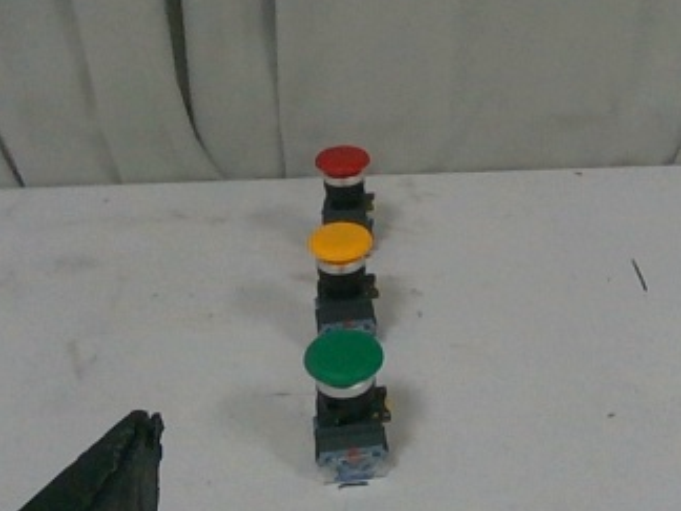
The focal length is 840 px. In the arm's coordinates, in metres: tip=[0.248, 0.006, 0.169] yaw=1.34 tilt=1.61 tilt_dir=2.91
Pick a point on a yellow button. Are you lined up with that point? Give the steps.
Yellow button: at (343, 263)
Spot straight below the gripper: below the image
Offset right in the image ≈ -0.049 m
Offset up in the image ≈ 0.344 m
Image right, in the arm's axes = (cos(yaw), sin(yaw)) = (cos(1.34), sin(1.34)) = (0.229, 0.973)
Image up, in the arm's axes = (-sin(yaw), cos(yaw)) = (-0.973, 0.229)
Move = offset right * image right + offset up * image up = -0.049 * (0.229, 0.973) + 0.344 * (-0.973, 0.229) = (-0.346, 0.031) m
Goal = tip + move = (0.248, 0.006) + (-0.346, 0.031) = (-0.098, 0.037) m
Length of the move = sqrt((-0.346)^2 + 0.031^2) = 0.347 m
Lined up (within 0.02 m)? 0.347 >= 0.02, so no
